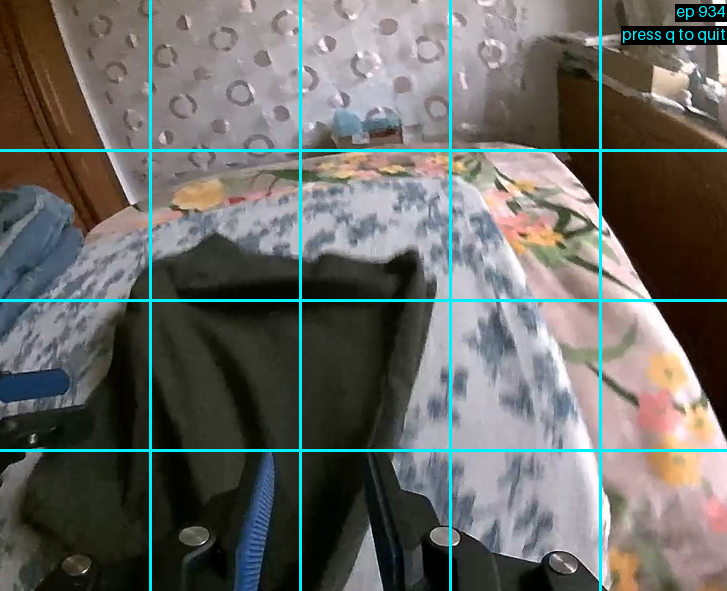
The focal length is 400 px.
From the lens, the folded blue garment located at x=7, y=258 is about 33 cm away.
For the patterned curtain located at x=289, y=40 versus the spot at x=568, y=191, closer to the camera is the spot at x=568, y=191.
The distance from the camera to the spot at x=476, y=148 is 128 cm.
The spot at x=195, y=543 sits 6 cm from the camera.
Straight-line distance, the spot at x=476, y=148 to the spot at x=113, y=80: 188 cm.
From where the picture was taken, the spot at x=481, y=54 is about 161 cm away.
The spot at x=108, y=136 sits 188 cm from the camera.
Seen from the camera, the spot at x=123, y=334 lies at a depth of 23 cm.
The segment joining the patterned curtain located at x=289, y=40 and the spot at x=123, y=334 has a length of 190 cm.
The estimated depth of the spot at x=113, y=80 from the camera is 167 cm.
